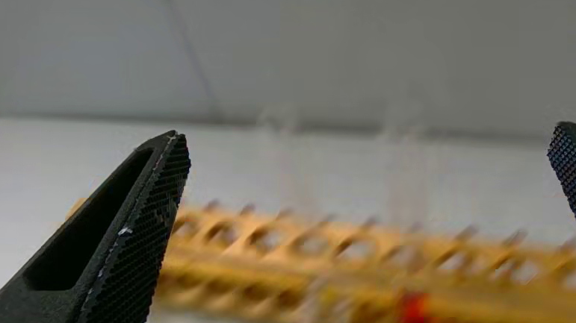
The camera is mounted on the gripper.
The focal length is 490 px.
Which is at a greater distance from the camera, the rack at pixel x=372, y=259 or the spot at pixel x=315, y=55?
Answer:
spot at pixel x=315, y=55
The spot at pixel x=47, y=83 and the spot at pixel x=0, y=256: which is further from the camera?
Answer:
spot at pixel x=47, y=83
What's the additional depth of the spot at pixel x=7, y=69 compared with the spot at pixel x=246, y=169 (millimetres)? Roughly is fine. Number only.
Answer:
113
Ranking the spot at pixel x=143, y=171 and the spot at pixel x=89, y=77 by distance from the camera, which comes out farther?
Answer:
spot at pixel x=89, y=77
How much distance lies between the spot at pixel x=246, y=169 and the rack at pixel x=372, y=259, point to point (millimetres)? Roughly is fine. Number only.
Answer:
247
